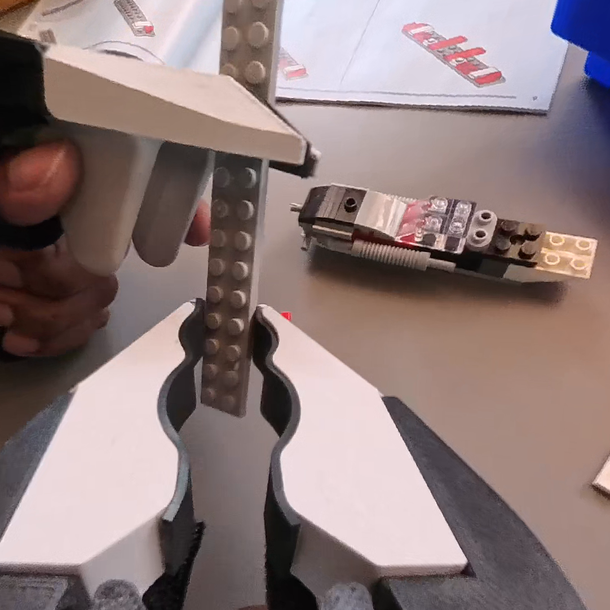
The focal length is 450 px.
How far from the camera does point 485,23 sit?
25.6 cm

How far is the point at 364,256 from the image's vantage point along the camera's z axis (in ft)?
0.620

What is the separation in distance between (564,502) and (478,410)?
36 millimetres

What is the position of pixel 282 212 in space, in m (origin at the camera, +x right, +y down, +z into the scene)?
(-0.013, -0.043, 0.223)

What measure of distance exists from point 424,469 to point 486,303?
117 mm

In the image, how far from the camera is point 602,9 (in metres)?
0.187

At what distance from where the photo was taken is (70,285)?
158mm

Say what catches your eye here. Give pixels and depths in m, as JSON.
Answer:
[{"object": "open instruction booklet", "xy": [412, 14], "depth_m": 0.269}, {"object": "long grey studded plate", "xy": [240, 255], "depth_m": 0.127}]

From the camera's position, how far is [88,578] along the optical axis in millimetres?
55

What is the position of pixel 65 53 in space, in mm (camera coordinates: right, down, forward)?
(-57, -59, 106)

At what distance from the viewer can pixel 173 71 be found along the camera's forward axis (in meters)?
0.112

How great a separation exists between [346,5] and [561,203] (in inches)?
6.77

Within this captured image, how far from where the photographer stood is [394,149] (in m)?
0.230

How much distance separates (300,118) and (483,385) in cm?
16.3

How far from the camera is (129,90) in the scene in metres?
0.106
